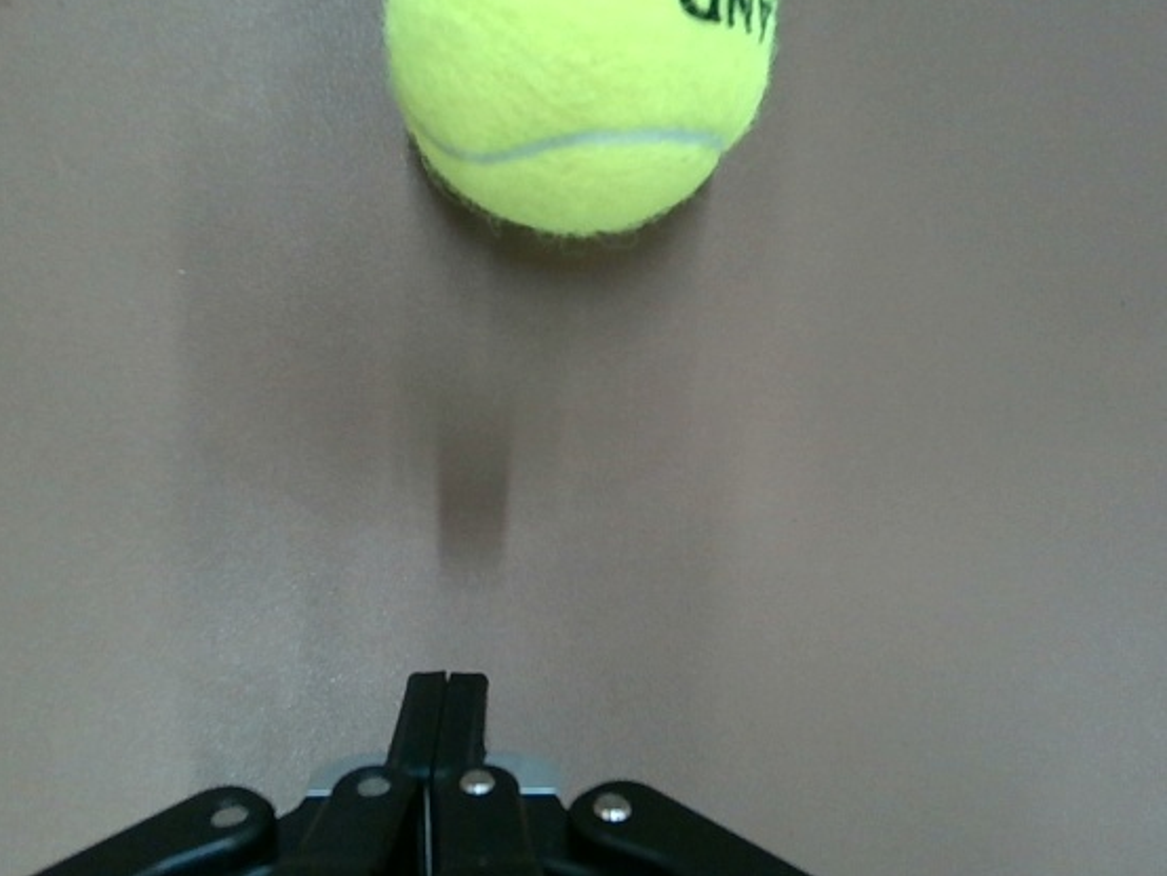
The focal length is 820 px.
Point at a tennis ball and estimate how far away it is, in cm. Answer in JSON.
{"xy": [580, 45], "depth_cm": 11.8}
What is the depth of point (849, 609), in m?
0.21
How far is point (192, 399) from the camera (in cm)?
17.8
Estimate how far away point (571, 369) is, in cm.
18.6
